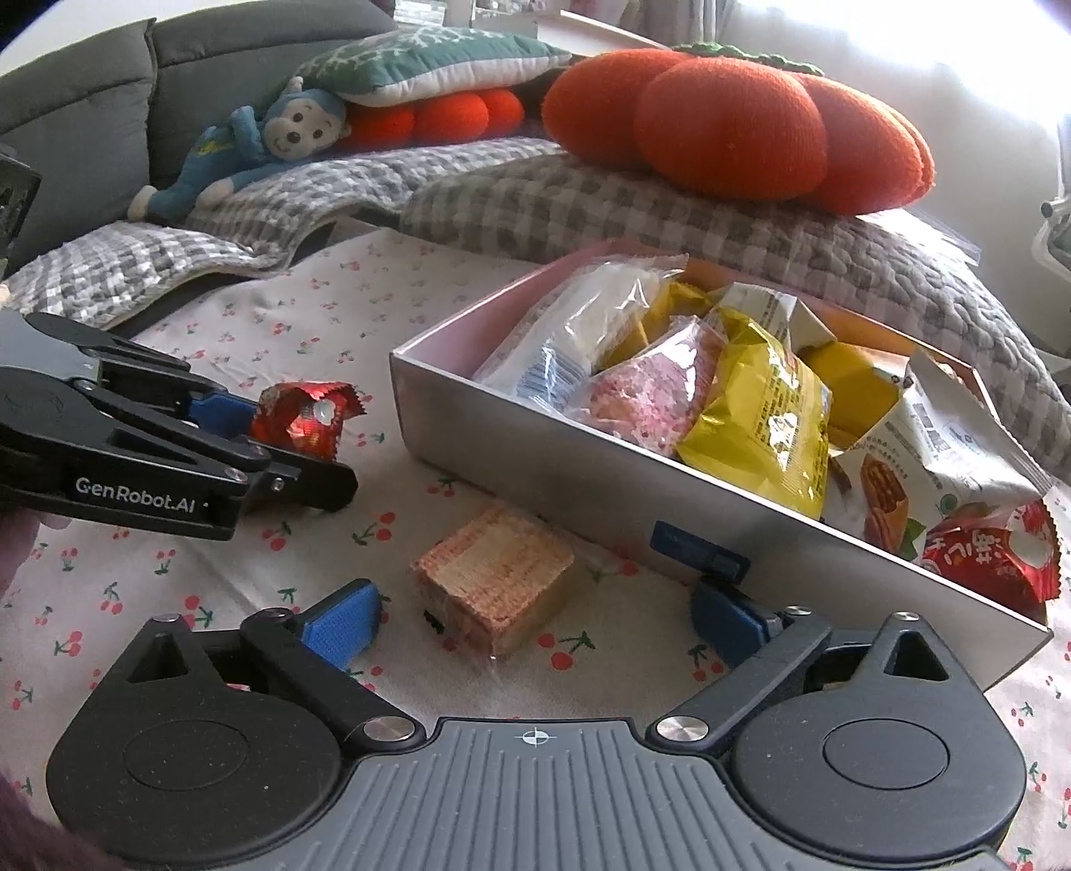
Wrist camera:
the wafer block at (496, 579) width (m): 0.04
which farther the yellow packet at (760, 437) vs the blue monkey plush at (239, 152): blue monkey plush
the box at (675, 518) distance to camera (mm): 143
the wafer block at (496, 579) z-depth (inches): 5
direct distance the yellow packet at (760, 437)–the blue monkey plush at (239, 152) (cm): 69
